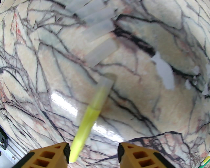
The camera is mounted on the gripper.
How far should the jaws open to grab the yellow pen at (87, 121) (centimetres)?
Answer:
Roughly 1.5 cm.
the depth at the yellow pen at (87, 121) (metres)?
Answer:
Roughly 0.118 m.
